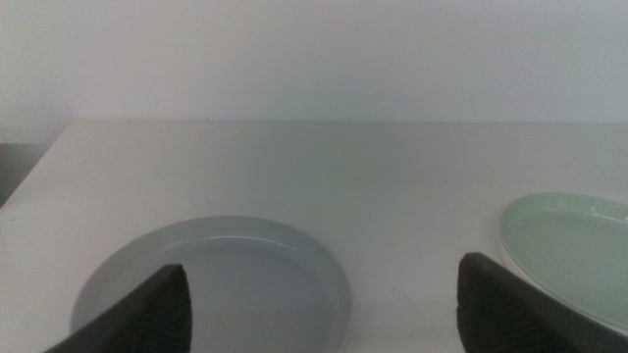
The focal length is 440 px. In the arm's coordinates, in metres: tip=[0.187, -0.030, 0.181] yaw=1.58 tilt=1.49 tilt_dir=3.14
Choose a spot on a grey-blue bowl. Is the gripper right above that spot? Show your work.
Grey-blue bowl: pixel (217, 279)
Going straight down, the gripper lands: below the image
Error right in the image ≈ -0.064 m
Error up in the image ≈ 0.179 m
Image right, in the arm's axes = (cos(yaw), sin(yaw)) = (cos(1.58), sin(1.58)) = (-0.009, 1.000)
Image up, in the arm's axes = (-sin(yaw), cos(yaw)) = (-1.000, -0.009)
Move = error right × image right + error up × image up = -0.064 × (-0.009, 1.000) + 0.179 × (-1.000, -0.009) = (-0.178, -0.066) m
Target = tip + move = (0.187, -0.030) + (-0.178, -0.066) = (0.009, -0.096) m
Distance to move = √((-0.178)² + (-0.066)²) = 0.190 m
Lined up (within 0.02 m)? 0.190 ≥ 0.02, so no
